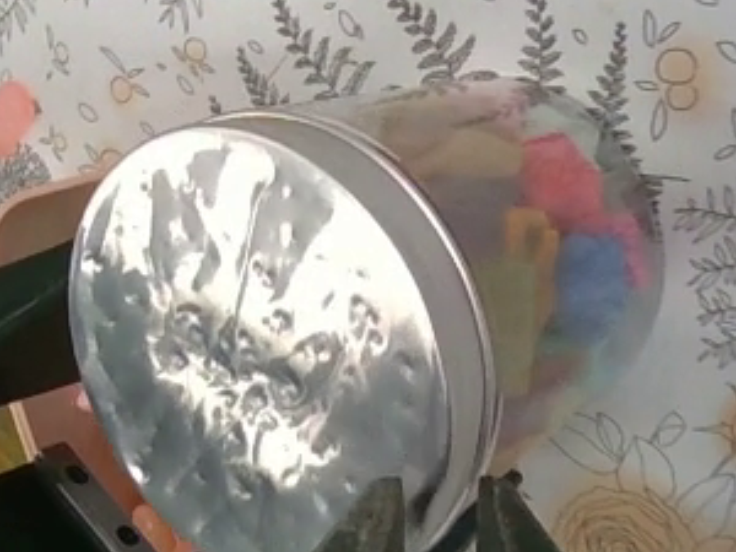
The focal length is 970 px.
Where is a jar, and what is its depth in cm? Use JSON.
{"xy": [334, 293], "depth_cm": 15.0}
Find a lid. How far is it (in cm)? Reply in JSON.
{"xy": [280, 334], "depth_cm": 15.8}
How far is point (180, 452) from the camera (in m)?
0.178
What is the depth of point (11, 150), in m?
0.325
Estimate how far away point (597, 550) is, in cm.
26.0
